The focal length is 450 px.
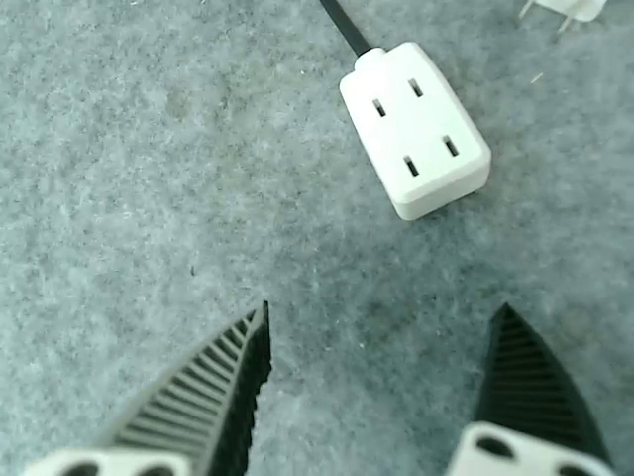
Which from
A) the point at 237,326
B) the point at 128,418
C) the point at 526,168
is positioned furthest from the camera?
the point at 526,168

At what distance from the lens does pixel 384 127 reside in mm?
133

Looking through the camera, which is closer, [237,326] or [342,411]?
[237,326]

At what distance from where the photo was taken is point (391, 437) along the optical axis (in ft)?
0.446

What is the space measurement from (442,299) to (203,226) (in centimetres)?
9.0

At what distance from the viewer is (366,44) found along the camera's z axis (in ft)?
0.523

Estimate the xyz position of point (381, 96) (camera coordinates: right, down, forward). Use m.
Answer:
(0.020, -0.043, 0.135)

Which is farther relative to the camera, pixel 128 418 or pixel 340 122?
pixel 340 122

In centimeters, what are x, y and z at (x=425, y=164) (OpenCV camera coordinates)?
(3.1, -2.1, 12.6)

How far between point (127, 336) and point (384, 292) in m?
0.100

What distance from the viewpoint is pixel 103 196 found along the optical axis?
0.611 feet

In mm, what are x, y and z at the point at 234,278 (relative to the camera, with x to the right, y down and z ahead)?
(-29, 14, 162)

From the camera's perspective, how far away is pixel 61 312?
0.183m

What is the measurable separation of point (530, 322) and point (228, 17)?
159 millimetres

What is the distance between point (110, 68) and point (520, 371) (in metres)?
0.198

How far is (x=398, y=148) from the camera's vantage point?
130 mm

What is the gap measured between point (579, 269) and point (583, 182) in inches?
1.01

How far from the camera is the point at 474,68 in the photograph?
148 mm

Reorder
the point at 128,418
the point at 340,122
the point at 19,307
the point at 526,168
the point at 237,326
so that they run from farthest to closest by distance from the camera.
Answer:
the point at 19,307 > the point at 340,122 > the point at 526,168 > the point at 237,326 > the point at 128,418

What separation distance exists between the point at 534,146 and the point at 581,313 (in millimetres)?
51

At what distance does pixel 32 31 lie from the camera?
0.219 metres

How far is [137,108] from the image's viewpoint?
0.189 metres

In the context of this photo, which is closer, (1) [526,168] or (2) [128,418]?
(2) [128,418]
